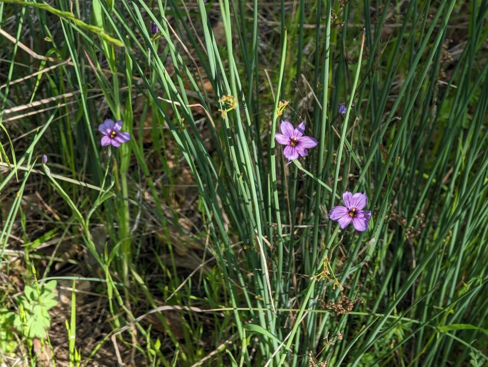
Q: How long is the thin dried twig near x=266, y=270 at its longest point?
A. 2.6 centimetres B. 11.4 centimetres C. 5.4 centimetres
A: C. 5.4 centimetres
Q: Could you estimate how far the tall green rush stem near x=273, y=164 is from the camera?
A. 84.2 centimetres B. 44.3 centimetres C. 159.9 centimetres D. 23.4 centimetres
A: B. 44.3 centimetres
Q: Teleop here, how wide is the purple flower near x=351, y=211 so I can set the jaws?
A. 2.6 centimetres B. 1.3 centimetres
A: A. 2.6 centimetres
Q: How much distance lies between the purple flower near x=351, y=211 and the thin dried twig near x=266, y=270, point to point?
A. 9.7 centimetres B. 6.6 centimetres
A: B. 6.6 centimetres
